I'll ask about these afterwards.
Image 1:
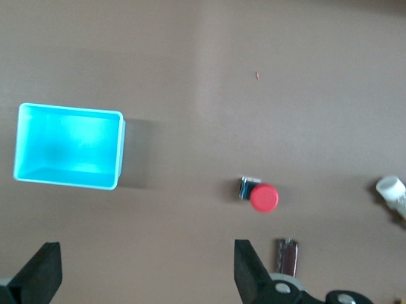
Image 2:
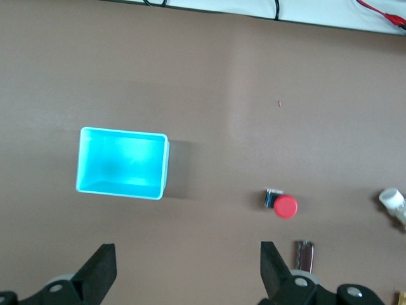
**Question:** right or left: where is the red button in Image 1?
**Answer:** right

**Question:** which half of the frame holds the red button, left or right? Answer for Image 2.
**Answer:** right

